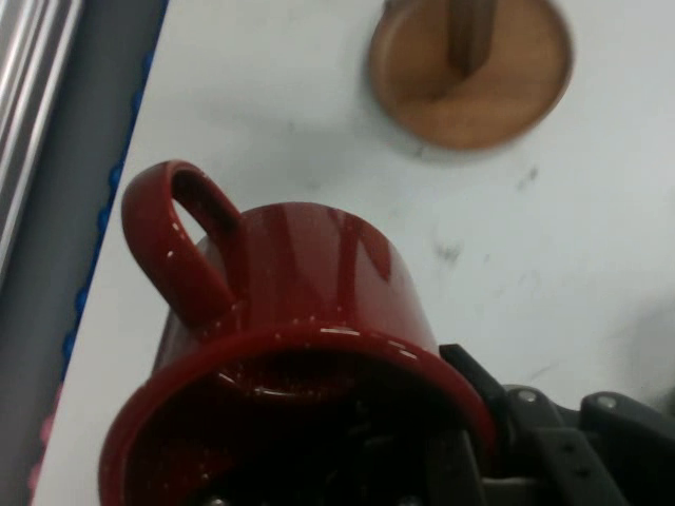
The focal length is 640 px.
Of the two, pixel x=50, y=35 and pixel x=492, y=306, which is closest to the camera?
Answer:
It's pixel x=492, y=306.
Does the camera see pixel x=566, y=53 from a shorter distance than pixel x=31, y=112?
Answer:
yes
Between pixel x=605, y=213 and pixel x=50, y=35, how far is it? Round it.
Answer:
About 48 cm, straight-line.
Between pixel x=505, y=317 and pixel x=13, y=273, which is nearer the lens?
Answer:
Pixel x=505, y=317, by the look of it.
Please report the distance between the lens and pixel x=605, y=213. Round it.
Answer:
46 cm, roughly.
